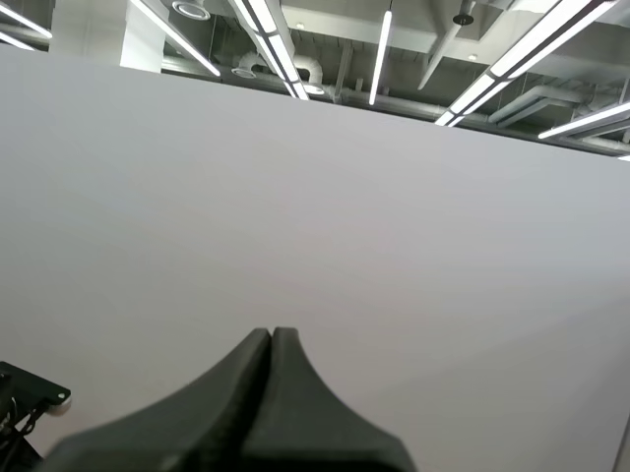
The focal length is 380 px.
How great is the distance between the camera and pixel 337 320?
58.8 centimetres

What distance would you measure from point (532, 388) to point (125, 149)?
73.5 cm

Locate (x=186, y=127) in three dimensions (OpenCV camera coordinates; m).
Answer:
(-0.206, -0.178, 0.599)

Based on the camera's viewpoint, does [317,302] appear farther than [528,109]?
No

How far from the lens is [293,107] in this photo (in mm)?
587

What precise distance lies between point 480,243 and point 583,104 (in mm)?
4173

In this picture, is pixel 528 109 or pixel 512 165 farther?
pixel 528 109

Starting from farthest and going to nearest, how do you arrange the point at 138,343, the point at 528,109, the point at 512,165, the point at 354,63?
the point at 354,63 → the point at 528,109 → the point at 138,343 → the point at 512,165

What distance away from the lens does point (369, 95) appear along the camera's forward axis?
185.35 inches

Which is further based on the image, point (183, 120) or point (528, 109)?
point (528, 109)

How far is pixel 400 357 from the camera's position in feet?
1.919

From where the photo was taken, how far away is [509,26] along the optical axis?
297.0cm

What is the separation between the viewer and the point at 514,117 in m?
4.514

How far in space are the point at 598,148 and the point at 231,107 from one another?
4803 mm

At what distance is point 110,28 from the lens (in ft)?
10.488

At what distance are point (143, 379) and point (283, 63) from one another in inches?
119.56

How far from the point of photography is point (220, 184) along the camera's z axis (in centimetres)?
59.5

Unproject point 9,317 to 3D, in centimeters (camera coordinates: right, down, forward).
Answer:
(-53.1, 13.3, 65.1)

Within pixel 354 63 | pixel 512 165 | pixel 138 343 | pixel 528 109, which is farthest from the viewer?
pixel 354 63

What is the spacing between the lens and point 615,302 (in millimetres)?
565

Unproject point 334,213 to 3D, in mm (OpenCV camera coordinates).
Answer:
(26, -40, 585)

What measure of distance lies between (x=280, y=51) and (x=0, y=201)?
2678mm

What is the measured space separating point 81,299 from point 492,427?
2.269 feet
